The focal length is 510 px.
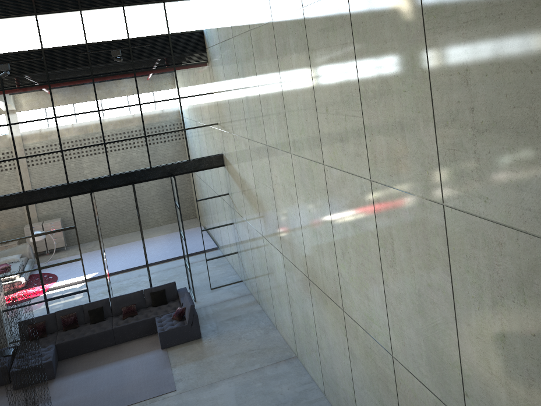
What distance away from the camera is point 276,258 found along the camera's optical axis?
11283mm

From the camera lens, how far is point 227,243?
15.2m

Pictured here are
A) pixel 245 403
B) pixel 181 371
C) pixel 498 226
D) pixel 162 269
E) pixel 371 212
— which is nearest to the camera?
pixel 498 226

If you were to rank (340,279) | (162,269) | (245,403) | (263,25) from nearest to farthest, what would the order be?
1. (340,279)
2. (263,25)
3. (245,403)
4. (162,269)

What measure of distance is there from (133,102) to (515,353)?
11400 millimetres

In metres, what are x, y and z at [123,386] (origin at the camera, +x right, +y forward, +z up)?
(-3.04, 11.28, -3.75)

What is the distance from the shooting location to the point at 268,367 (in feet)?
36.7

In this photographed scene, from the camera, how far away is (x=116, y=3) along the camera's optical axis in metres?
12.8

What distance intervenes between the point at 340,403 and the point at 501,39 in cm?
721

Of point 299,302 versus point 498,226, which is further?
point 299,302

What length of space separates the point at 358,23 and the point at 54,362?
10.4 m

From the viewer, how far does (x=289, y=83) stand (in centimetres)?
815

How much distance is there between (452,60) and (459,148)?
2.56ft

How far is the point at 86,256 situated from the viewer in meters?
19.6

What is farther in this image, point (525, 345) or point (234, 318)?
point (234, 318)

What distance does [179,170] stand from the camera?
1430cm

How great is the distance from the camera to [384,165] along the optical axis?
19.1ft

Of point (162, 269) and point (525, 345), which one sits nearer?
point (525, 345)

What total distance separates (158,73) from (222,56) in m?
2.34

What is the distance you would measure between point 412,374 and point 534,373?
7.33ft

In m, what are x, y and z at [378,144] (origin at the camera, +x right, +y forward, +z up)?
(1.24, 5.82, 0.67)

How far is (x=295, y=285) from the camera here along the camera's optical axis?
10.3m

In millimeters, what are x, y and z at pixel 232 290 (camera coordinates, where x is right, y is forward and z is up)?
(-1075, 15030, -2451)
